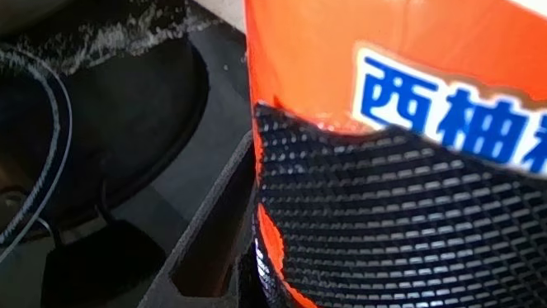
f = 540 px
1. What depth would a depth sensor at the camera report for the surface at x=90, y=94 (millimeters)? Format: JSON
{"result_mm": 243}
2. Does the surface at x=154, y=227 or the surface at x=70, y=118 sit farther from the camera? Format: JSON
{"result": "surface at x=70, y=118"}
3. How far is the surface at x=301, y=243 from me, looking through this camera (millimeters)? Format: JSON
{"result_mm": 69}
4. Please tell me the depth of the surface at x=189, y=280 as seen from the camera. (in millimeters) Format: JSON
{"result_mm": 89}
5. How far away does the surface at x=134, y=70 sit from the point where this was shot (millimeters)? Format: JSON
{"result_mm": 251}
